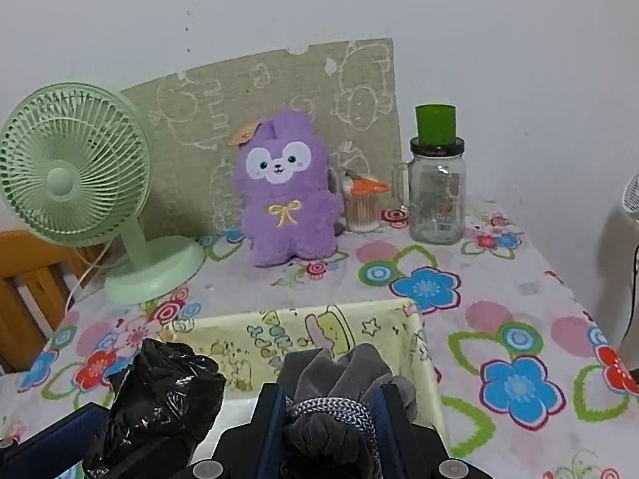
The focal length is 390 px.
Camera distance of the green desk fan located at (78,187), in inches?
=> about 14.4 in
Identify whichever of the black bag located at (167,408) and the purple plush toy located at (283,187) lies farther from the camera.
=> the purple plush toy
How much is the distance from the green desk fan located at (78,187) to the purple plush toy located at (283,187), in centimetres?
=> about 26.3 cm
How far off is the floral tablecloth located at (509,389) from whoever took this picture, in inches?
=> about 12.3 in
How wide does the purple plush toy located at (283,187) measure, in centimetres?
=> about 12.3 cm
